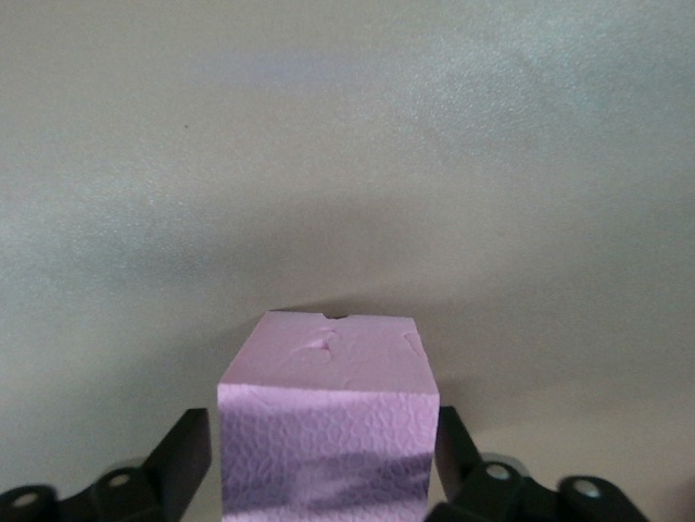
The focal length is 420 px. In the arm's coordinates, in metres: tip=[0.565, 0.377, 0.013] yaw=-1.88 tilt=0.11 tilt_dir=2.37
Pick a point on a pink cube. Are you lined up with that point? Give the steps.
Pink cube: at (328, 430)
Where the gripper would land: (322, 415)
Error right in the picture ≈ 0.007 m
Error up in the picture ≈ 0.024 m (as if seen from straight overhead; perspective puts the point's pixel below the landing spot)
Picture right, in the arm's axes = (cos(yaw), sin(yaw)) = (cos(-1.88), sin(-1.88)) = (-0.304, -0.953)
Picture up, in the arm's axes = (-sin(yaw), cos(yaw)) = (0.953, -0.304)
Move = error right × picture right + error up × picture up = 0.007 × (-0.304, -0.953) + 0.024 × (0.953, -0.304) = (0.021, -0.014) m
Target = tip + move = (0.565, 0.377) + (0.021, -0.014) = (0.586, 0.363) m
Distance to move = √(0.021² + (-0.014)²) = 0.025 m
Lined up (within 0.02 m)? 0.025 ≥ 0.02, so no
